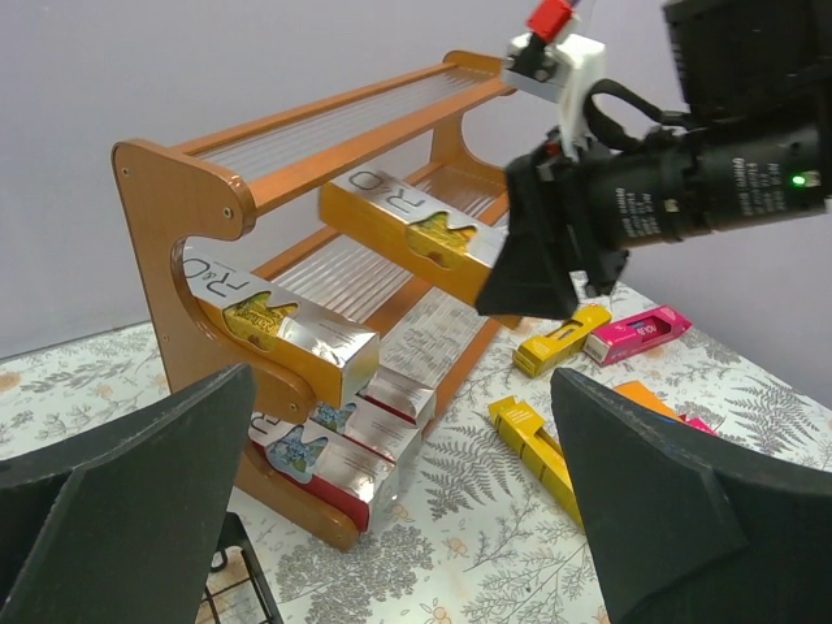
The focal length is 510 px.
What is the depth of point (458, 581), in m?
0.420
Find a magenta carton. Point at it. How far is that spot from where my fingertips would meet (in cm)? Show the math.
Where the fingertips would meet: pixel (401, 378), depth ≈ 14.9 cm
Magenta carton: pixel (637, 334), depth ≈ 66.6 cm
Forward = object depth - fingertip depth = 66.6 - 14.9 = 51.7 cm
Right of the fingertips ≈ 30.6 cm
Down from the fingertips ≈ 0.5 cm
Straight-line distance = √(forward² + right² + down²) = √(51.7² + 30.6² + 0.5²) = 60.1 cm
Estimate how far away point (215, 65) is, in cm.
54.2
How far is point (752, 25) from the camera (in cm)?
21.6
